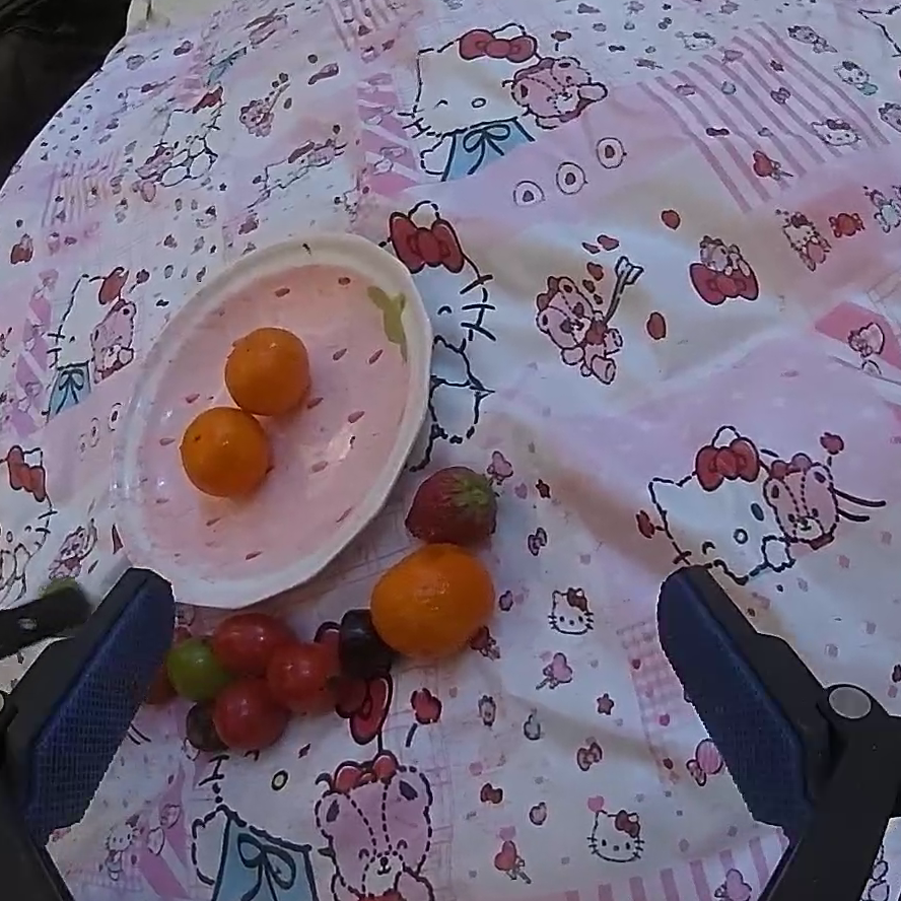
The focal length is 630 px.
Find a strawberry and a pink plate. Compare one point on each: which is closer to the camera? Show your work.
Strawberry: at (454, 505), depth ≈ 22.0 cm
Pink plate: at (336, 290), depth ≈ 32.7 cm
Compare the depths: 22.0 < 32.7
Closer: strawberry
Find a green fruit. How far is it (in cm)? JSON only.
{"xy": [195, 671], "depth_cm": 24.7}
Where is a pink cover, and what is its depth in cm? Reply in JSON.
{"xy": [804, 181], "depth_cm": 20.5}
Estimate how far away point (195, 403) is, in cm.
35.0
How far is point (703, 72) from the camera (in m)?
0.252
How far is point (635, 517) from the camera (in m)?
0.194
